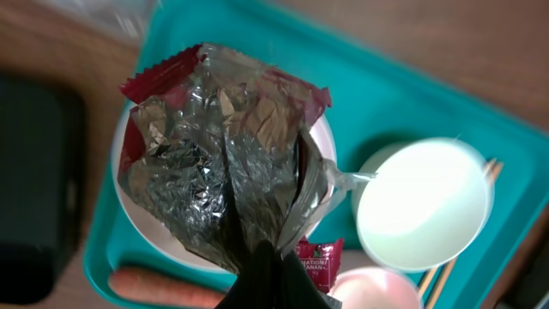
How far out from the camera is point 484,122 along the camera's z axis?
0.266m

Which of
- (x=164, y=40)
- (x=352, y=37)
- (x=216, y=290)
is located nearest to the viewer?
(x=164, y=40)

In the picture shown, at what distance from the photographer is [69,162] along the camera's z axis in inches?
8.66

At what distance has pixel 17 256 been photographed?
0.842 feet

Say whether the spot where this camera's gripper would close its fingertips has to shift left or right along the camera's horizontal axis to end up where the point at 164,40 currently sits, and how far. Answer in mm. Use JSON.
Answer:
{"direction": "left", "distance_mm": 87}

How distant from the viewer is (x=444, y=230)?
0.868 feet

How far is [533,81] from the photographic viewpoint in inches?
10.54

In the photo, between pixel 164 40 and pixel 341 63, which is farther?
pixel 341 63

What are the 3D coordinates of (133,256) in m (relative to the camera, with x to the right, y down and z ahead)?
(-0.139, 0.099, 0.270)

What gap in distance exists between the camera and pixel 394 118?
10.32 inches

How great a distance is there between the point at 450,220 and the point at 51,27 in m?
0.382

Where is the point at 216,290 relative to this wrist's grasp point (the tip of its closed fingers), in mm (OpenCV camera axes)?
(-59, 105, 190)

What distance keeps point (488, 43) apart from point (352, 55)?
0.133 m

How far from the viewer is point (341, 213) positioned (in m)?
0.282

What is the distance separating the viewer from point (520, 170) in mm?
290

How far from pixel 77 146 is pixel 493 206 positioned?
41.1 cm

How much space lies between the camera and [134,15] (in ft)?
0.697

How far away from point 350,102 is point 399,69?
49mm

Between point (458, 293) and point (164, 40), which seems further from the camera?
point (458, 293)

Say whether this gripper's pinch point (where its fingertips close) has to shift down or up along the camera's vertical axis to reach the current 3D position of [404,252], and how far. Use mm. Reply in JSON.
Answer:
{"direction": "down", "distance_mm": 60}

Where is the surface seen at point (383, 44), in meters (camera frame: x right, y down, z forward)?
(0.096, -0.098, 0.244)

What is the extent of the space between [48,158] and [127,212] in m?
0.083

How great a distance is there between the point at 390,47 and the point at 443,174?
12.8cm

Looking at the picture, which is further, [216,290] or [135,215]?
[216,290]

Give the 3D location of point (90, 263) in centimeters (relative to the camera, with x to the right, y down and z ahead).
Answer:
(-17.2, 10.1, 25.6)

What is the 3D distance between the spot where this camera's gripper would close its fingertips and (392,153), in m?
0.169

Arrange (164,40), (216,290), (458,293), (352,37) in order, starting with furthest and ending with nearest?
(458,293) > (216,290) > (352,37) > (164,40)
